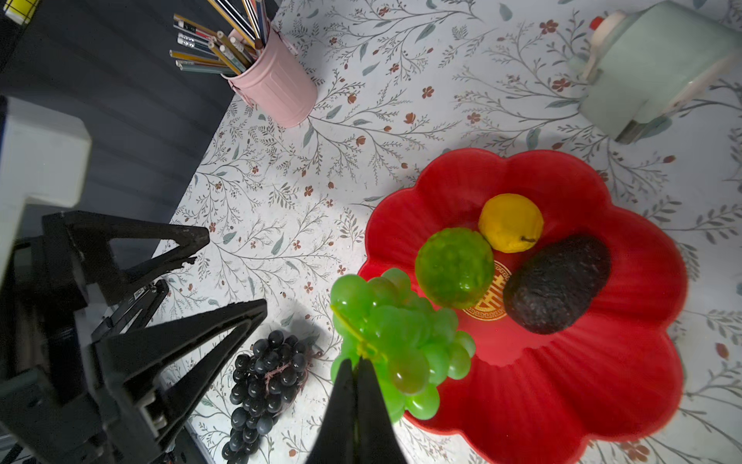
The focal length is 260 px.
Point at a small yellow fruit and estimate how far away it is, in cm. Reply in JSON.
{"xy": [511, 219], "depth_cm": 22.6}
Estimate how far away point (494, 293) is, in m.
0.265
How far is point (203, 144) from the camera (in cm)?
57.5
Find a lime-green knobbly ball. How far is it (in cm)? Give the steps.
Position in the image: (454, 268)
Edges: (415, 268), (494, 268)
Size in the image = 494 - 415 = 79 px
Actual size: about 6.8 cm
Depth = focal length * actual size / size in the image = 260 * 6.8 / 79 = 22.4 cm
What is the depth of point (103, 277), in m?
0.179
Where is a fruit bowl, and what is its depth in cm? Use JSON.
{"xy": [576, 385], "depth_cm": 21.0}
